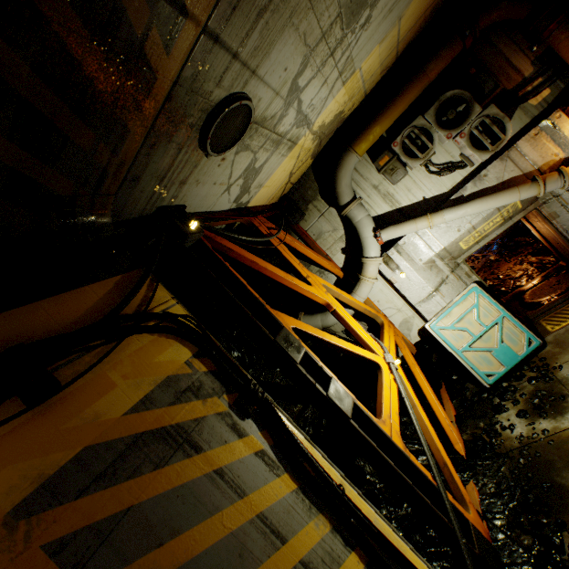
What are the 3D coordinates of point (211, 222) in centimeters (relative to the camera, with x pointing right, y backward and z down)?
(-127, -506, -108)

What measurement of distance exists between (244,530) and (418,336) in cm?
759

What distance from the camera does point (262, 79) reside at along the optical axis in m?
3.41

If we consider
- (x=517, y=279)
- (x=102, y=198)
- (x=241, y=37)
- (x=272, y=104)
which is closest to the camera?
(x=241, y=37)

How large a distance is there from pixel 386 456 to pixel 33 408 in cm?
432

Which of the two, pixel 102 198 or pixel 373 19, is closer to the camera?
pixel 102 198

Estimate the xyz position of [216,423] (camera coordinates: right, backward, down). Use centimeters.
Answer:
(-61, -260, 124)

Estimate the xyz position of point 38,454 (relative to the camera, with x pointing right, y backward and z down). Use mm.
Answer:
(-1439, -1696, 994)

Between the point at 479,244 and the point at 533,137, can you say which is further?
the point at 479,244

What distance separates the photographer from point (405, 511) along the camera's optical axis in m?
5.28

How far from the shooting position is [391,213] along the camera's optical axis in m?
7.77

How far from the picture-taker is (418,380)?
7292mm

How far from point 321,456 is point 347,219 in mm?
6326

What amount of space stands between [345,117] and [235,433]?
23.4ft

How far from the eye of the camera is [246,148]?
4.44 m

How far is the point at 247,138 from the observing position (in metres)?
4.22

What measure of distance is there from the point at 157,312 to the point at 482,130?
24.2 feet

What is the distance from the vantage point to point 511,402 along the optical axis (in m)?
6.38

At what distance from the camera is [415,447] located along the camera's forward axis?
6.46 meters

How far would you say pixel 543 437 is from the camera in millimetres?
5327

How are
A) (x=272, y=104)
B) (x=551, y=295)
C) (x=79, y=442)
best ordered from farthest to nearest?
(x=551, y=295)
(x=272, y=104)
(x=79, y=442)

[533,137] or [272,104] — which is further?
[533,137]

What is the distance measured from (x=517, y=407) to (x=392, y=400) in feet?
10.3
